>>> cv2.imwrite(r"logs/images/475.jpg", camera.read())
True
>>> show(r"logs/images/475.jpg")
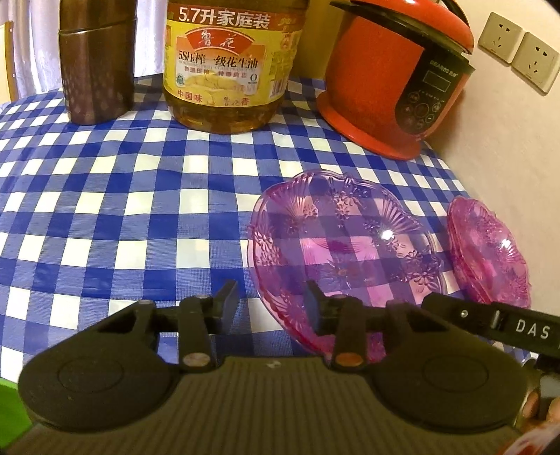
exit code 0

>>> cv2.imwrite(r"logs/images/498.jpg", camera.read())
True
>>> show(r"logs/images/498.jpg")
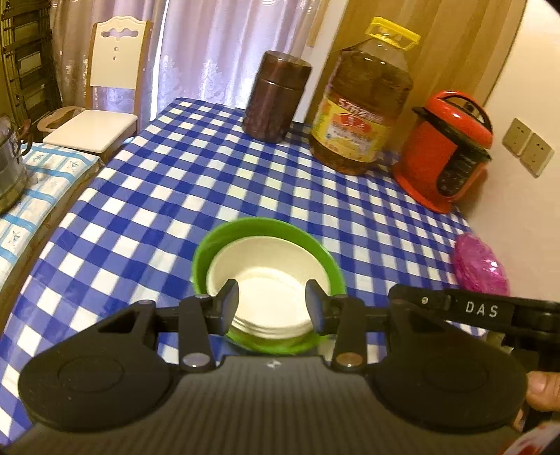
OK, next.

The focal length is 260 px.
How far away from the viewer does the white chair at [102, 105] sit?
139.7 centimetres.

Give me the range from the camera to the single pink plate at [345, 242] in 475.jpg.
24.3 centimetres.

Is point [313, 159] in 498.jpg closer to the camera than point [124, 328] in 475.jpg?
No.

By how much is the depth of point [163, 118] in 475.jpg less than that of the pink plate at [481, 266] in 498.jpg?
12.3 centimetres.

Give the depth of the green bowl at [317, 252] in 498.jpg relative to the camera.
28.2 centimetres.

